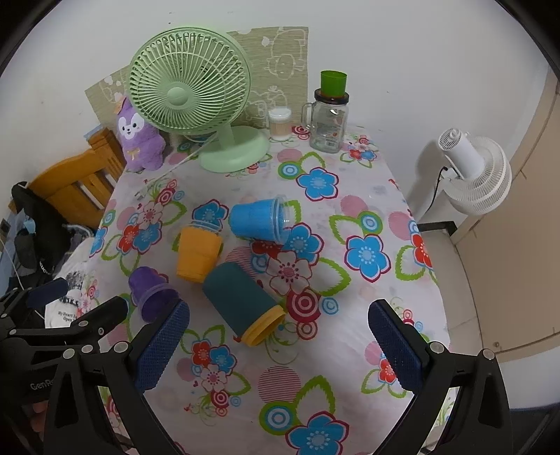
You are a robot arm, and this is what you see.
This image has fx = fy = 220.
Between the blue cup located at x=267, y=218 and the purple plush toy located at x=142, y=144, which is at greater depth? The purple plush toy is more distant.
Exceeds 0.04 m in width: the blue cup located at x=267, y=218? Yes.
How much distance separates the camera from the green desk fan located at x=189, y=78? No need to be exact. 0.22 m, roughly.
